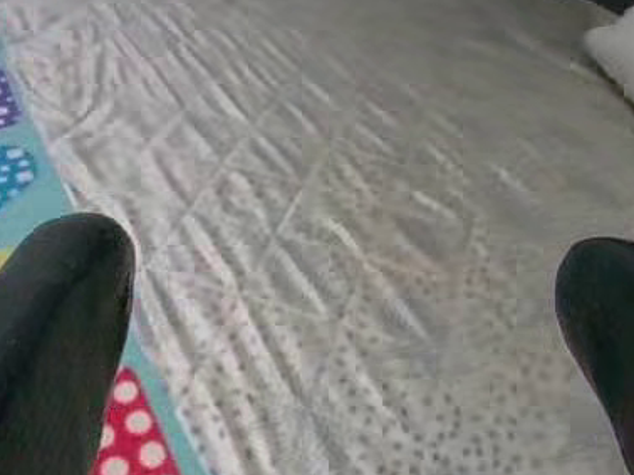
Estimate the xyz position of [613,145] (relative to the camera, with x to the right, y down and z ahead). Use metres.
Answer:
(0.407, -0.127, 0.948)

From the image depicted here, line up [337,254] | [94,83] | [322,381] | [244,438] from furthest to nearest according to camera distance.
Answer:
1. [94,83]
2. [337,254]
3. [322,381]
4. [244,438]

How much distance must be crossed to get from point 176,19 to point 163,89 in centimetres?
22.1

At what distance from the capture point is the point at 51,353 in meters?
0.072

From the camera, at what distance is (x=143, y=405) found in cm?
50.4

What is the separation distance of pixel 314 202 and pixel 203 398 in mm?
274

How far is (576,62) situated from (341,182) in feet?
2.016

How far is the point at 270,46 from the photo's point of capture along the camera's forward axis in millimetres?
1008

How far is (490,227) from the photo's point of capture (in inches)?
29.54

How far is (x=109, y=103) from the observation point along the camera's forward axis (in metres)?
0.813

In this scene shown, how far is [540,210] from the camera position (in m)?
0.791

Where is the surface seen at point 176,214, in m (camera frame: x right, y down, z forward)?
(-0.138, -0.023, 0.678)

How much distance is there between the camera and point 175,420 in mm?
500

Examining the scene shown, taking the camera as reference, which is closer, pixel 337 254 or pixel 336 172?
pixel 337 254

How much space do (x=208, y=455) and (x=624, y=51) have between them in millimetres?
910

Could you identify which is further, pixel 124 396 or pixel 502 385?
pixel 502 385

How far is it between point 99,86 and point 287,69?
0.854 feet

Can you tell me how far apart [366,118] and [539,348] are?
1.284 feet

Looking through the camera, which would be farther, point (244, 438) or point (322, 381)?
point (322, 381)

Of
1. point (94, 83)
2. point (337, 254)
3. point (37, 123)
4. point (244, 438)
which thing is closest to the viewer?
point (244, 438)

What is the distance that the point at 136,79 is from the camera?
0.865 m

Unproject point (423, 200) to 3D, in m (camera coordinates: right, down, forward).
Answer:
(0.118, -0.041, 0.766)

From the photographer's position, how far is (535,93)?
1039 millimetres
